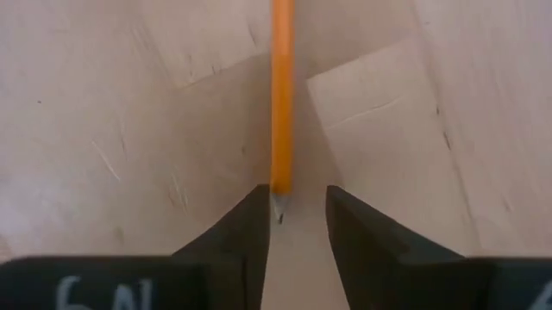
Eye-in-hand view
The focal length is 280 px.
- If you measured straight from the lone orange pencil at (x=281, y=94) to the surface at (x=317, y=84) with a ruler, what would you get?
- Measured point to point, the lone orange pencil at (x=281, y=94) and the surface at (x=317, y=84) are 14 mm apart.
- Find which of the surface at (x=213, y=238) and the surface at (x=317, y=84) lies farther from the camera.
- Ranking the surface at (x=213, y=238) and the surface at (x=317, y=84) by depth, the farther comes out as the surface at (x=317, y=84).
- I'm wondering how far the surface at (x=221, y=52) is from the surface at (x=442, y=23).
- The direct distance between the surface at (x=442, y=23) and the surface at (x=221, y=52) works out to 82 mm.
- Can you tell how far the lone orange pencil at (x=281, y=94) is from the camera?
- The camera is separated from the lone orange pencil at (x=281, y=94) by 102 mm.
